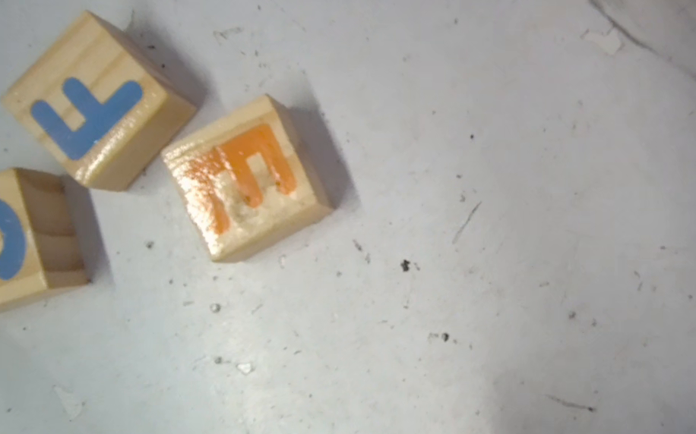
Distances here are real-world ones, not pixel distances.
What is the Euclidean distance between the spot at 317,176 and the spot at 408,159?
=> Around 2.5 centimetres, point to point.
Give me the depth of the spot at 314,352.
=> 14.6 centimetres from the camera.
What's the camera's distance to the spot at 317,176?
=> It's about 14.5 centimetres away.
